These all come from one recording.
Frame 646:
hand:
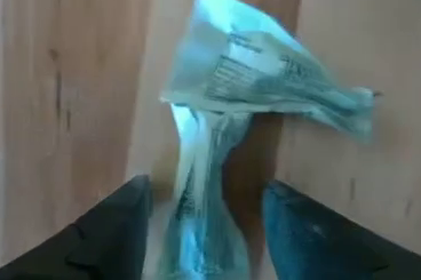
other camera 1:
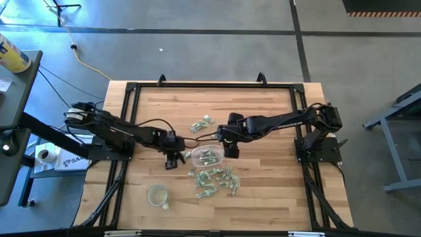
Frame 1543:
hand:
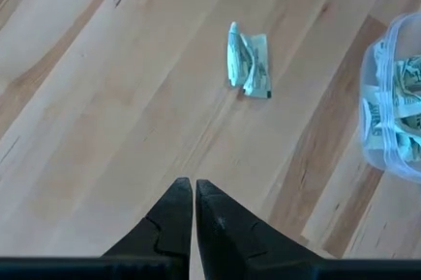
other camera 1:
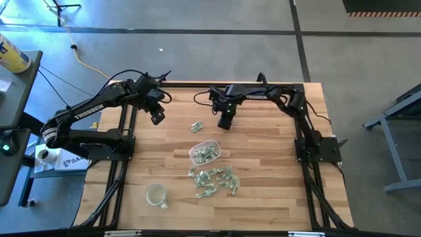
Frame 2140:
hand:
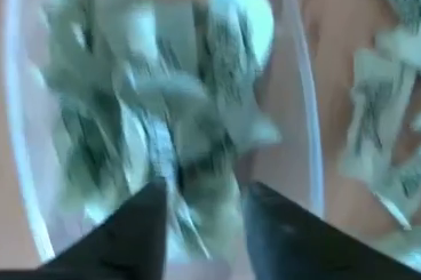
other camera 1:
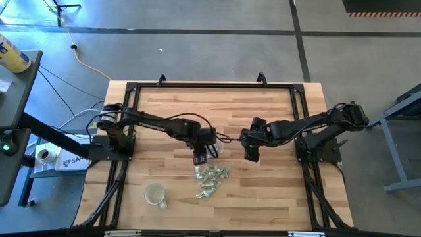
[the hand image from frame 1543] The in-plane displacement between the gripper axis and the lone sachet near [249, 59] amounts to 0.06 meters right and 0.03 meters up.
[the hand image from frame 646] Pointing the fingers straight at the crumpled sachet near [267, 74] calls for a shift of 0.01 meters right and 0.04 meters up.
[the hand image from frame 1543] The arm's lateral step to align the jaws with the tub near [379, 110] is 0.17 meters right.
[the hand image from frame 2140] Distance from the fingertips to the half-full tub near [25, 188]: 0.10 meters.
